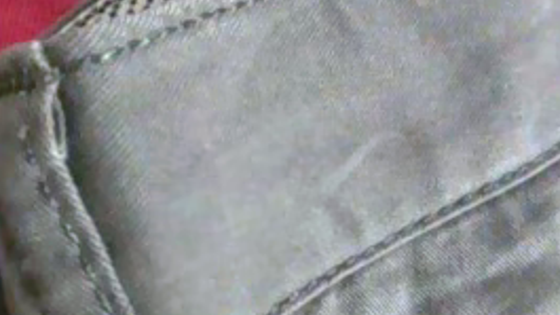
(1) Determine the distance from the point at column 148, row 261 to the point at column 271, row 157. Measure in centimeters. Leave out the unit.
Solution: 1.9
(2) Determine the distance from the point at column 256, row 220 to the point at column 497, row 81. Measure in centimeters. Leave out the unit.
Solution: 4.2
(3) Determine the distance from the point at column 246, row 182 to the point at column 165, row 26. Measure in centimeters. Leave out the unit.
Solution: 1.8
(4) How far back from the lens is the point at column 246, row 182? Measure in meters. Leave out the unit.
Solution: 0.073
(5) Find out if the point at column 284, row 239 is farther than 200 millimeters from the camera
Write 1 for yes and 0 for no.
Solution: 0
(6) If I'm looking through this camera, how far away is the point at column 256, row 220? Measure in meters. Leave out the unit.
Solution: 0.073
